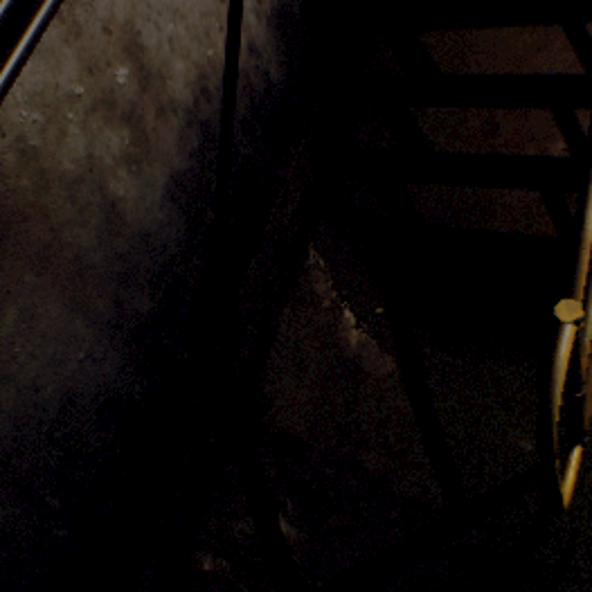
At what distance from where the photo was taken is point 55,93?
2.10 metres

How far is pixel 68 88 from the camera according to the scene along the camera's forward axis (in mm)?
2143

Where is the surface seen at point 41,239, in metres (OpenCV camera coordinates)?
(-0.76, -0.16, 2.12)

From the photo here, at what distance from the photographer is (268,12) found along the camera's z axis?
10.1 ft

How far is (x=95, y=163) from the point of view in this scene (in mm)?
2280

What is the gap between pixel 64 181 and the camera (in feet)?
7.12

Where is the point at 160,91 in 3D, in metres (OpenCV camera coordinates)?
(-0.48, -0.70, 2.52)

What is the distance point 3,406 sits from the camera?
2.06 m

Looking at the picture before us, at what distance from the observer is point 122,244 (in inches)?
96.0

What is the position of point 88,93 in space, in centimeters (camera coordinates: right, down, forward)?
(-64, -61, 222)

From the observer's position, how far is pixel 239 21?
2888 millimetres

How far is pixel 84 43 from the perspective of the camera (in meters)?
2.18
